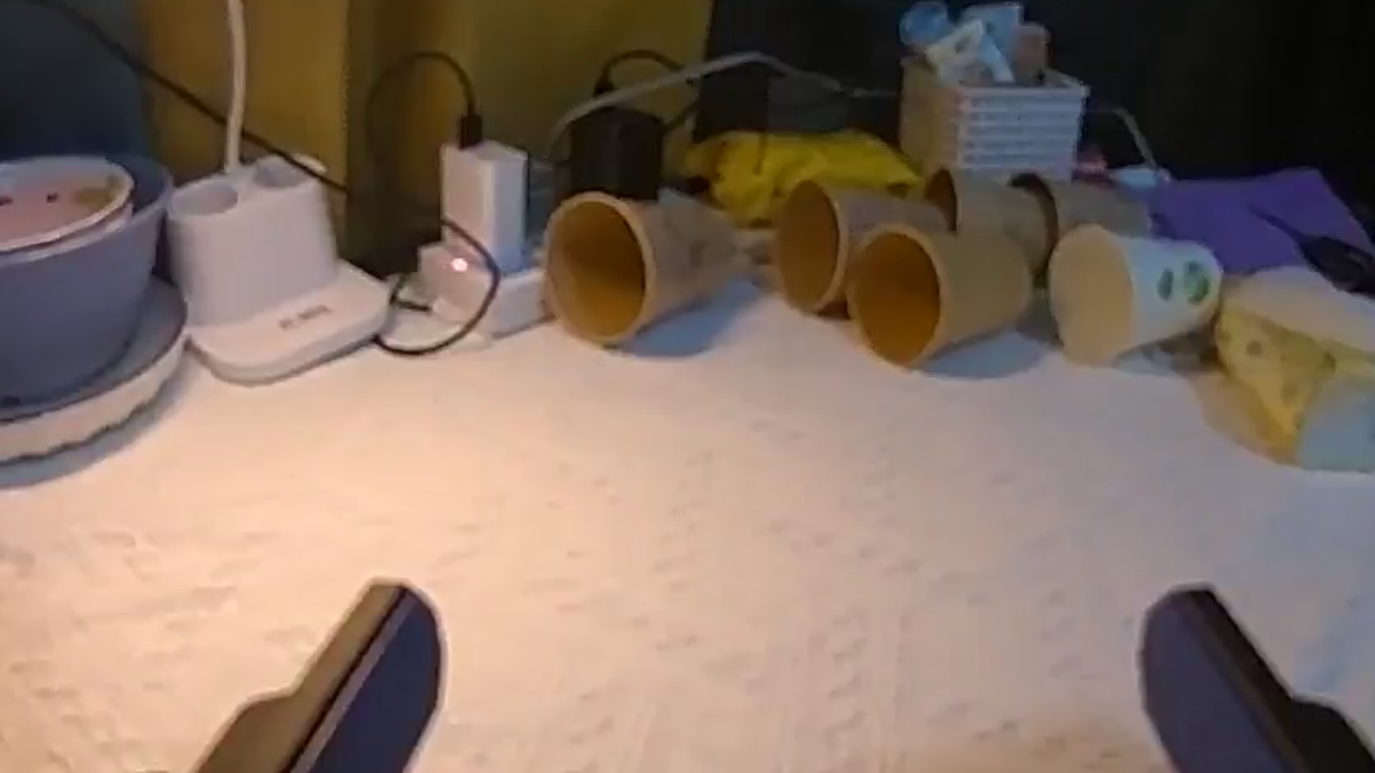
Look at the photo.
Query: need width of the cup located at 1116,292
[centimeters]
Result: 6.3 centimeters wide.
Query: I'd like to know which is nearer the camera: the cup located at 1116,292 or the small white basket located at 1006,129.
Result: The cup, by the look of it.
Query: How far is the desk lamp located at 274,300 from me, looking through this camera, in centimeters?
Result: I'd estimate 46.2 centimeters.
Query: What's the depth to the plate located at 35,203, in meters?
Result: Looks like 0.396 meters.
